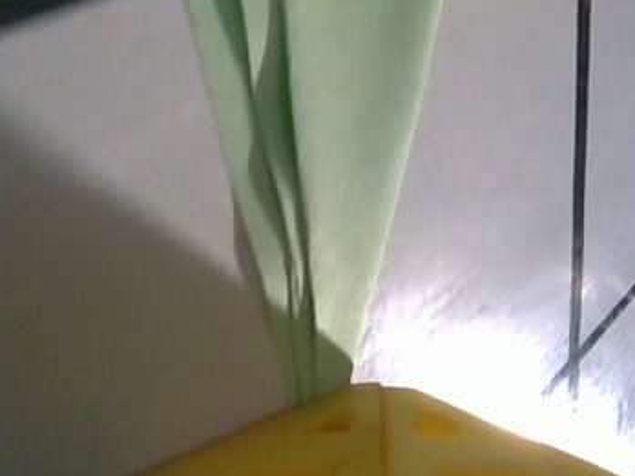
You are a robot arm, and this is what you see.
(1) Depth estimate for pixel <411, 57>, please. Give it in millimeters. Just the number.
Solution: 78
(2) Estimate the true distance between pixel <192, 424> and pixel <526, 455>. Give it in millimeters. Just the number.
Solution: 34
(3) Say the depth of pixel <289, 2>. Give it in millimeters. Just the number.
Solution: 64
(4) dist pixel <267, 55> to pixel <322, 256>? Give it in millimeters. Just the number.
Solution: 24
